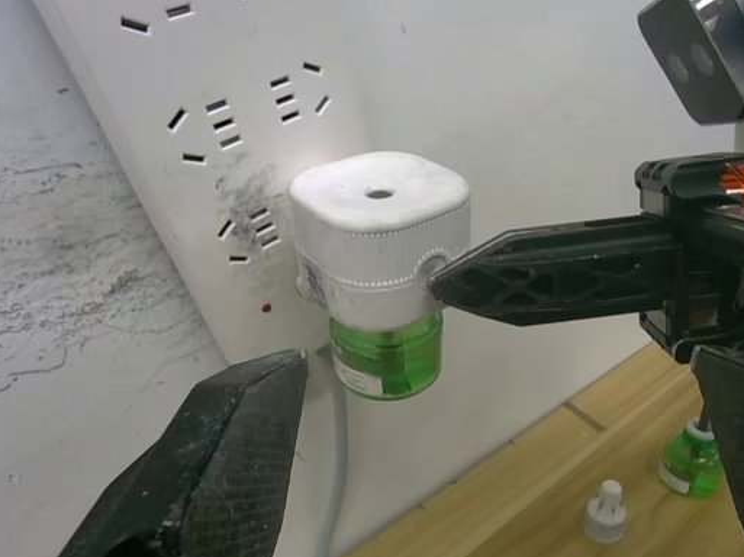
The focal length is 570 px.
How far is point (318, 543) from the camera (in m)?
0.337
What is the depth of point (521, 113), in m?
0.305
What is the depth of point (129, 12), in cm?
15.1
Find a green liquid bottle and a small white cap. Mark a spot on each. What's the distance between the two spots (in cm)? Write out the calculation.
Green liquid bottle: pixel (387, 356), depth ≈ 18.9 cm
Small white cap: pixel (605, 511), depth ≈ 35.9 cm
Gap in the image plane ≈ 16.2 cm
Depth gap = 35.9 − 18.9 = 17.0 cm
Distance = √(gap in the image plane² + depth gap²) = √(16.2² + 17.0²) = 23.5 cm
